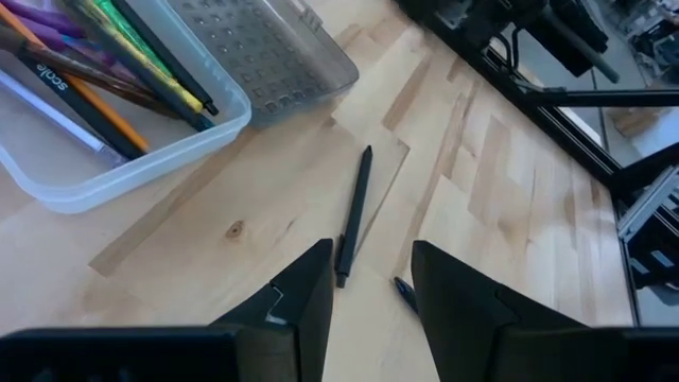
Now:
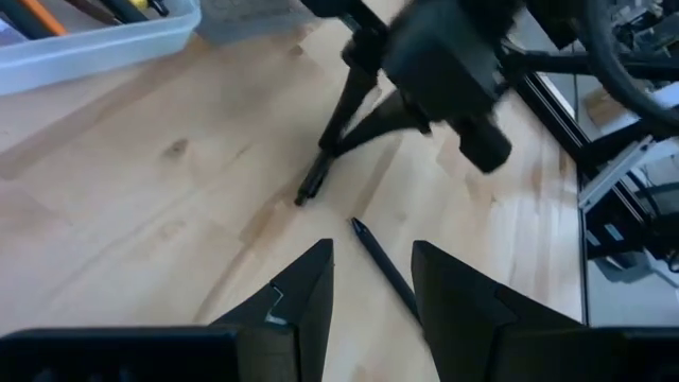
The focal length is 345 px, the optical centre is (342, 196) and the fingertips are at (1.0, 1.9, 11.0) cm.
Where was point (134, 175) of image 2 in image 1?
[201, 260]
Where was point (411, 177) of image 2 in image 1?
[446, 230]
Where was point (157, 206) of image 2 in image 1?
[222, 286]
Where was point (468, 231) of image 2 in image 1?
[508, 276]
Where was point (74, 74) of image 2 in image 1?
[153, 177]
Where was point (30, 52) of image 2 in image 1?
[124, 172]
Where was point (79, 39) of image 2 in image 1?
[159, 153]
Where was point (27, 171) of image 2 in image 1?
[119, 266]
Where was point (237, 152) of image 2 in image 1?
[287, 225]
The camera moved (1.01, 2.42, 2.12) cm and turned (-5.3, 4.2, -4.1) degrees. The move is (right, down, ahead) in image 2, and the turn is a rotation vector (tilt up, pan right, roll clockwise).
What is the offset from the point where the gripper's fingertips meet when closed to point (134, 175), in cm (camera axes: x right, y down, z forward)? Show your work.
In image 1: (201, 260)
Lens distortion: small
Without the rotation = (201, 260) rotated by (5.3, -4.2, 4.1) degrees = (169, 218)
Shift in y = 218 - 175 = 43 px
Pixels from centre = 218 - 196 = 22 px
Depth = (focal length · move down - pixels from centre · move ahead) / shift = (345 · 2.42 - 22 · 2.12) / 43 = (834.9 - 46.64) / 43 = 788.26 / 43 = 18.3 cm
Right of the camera ≈ -11.2 cm
Down from the camera ≈ -1.1 cm
Offset = (right, down, depth) - fingertips = (-11.2, -1.1, 18.3) - (1.0, 1.9, 11.0) = (-12.2, -3.0, 7.3) cm
Would the fingertips close on that exact spot? no
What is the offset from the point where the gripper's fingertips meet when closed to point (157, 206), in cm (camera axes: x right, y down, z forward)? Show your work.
In image 1: (222, 286)
Lens distortion: small
Without the rotation = (222, 286) rotated by (5.3, -4.2, 4.1) degrees = (190, 245)
Shift in y = 245 - 206 = 39 px
Pixels from centre = 245 - 196 = 49 px
Depth = (focal length · move down - pixels from centre · move ahead) / shift = (345 · 2.42 - 49 · 2.12) / 39 = (834.9 - 103.88) / 39 = 731.02 / 39 = 18.7 cm
Right of the camera = (x - centre x) · depth / focal length = (157 - 342) · 18.7 / 345 = -10.0 cm
Down from the camera = (y - centre y) · depth / focal length = (206 - 196) · 18.7 / 345 = 0.5 cm
Offset = (right, down, depth) - fingertips = (-10.0, 0.5, 18.7) - (1.0, 1.9, 11.0) = (-11.0, -1.4, 7.7) cm
Would the fingertips close on that exact spot? no
